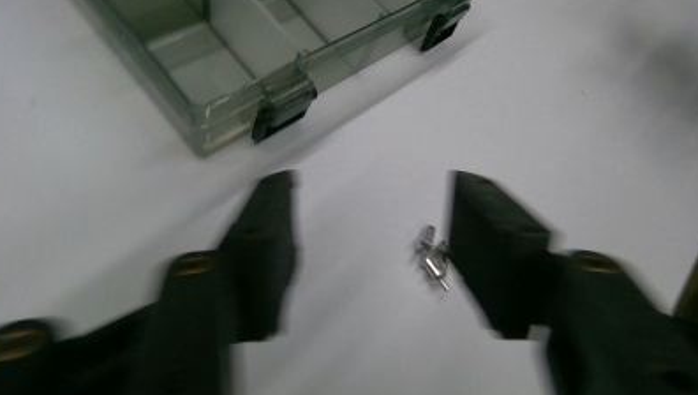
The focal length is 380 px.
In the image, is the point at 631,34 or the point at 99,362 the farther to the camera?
the point at 631,34

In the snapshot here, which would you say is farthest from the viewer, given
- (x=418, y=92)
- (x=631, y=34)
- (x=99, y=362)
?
(x=631, y=34)

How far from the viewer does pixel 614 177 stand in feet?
0.796

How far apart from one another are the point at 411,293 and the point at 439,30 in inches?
5.79

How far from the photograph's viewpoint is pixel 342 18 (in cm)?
19.7

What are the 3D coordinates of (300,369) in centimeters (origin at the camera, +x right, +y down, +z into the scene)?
(-1.9, 6.6, 14.5)

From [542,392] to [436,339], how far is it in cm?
5.6

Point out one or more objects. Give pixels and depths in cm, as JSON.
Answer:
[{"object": "screws", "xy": [432, 256], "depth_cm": 18.0}]

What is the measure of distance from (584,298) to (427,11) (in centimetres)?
17.4

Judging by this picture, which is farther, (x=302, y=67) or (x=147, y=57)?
(x=302, y=67)

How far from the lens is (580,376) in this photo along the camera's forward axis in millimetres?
59

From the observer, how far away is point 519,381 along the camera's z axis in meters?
0.170

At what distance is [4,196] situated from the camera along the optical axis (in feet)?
0.449

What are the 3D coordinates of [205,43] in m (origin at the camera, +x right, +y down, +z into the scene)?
(-0.070, -0.075, 0.186)

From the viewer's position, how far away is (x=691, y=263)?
234mm

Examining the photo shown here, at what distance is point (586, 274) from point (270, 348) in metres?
0.114

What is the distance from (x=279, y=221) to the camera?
0.082 m

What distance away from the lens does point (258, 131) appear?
16.1 cm
